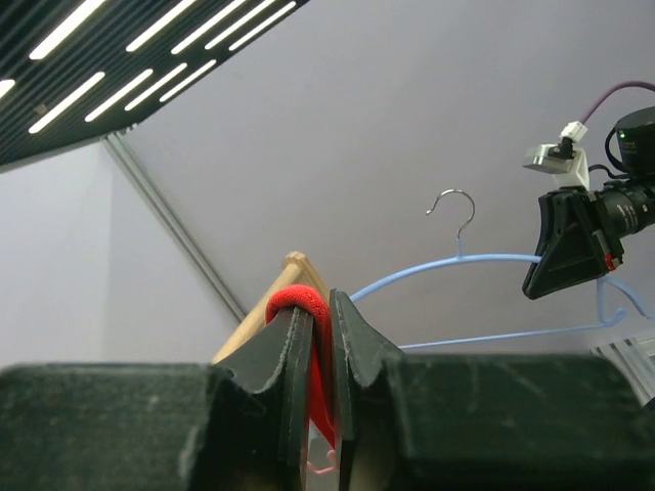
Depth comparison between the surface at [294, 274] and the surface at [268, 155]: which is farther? surface at [268, 155]
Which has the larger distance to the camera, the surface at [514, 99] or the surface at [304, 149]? surface at [304, 149]
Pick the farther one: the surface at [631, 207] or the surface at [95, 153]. surface at [95, 153]
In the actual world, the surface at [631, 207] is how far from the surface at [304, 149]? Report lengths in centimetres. 55.7
